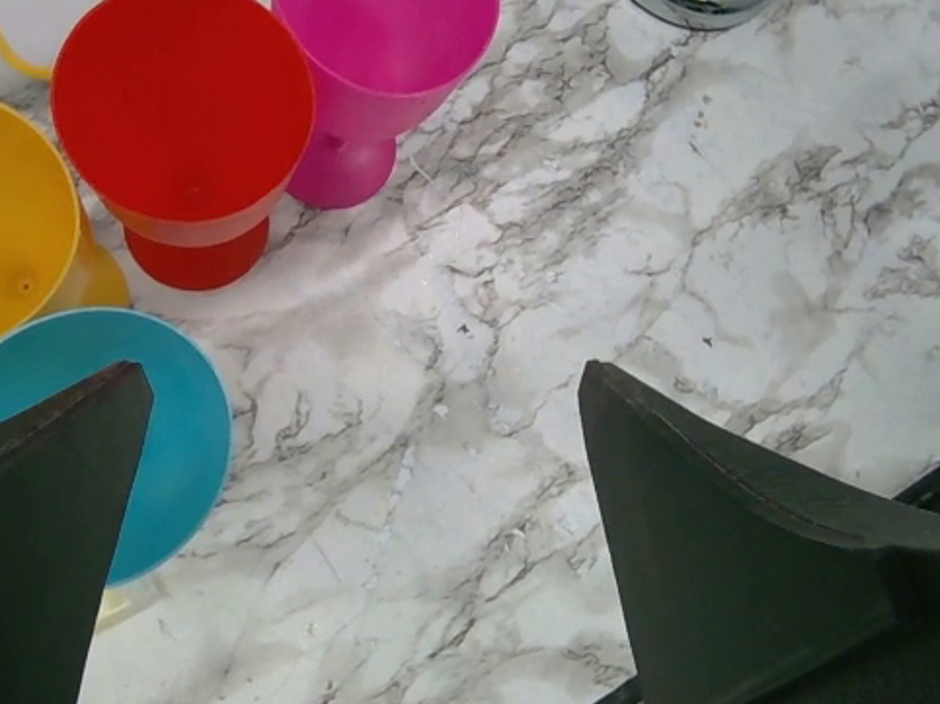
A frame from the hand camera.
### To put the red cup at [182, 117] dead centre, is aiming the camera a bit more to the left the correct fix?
yes

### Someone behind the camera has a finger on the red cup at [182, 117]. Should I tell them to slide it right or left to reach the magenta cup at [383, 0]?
right

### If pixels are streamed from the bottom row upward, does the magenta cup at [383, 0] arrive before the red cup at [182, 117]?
no

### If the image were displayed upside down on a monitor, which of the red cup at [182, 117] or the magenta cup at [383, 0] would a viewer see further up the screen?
the red cup

